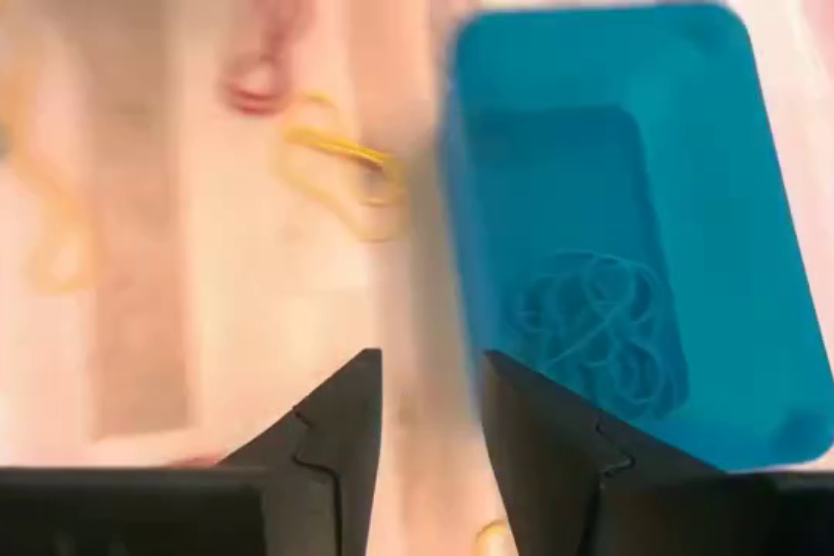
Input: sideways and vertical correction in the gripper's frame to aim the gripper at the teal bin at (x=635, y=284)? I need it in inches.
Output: 4.5in to the right / 1.3in down.
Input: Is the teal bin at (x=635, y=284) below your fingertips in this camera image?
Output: No.
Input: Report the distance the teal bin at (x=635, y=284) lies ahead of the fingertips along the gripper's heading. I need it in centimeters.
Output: 14.0cm.
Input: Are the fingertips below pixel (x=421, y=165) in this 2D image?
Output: Yes.
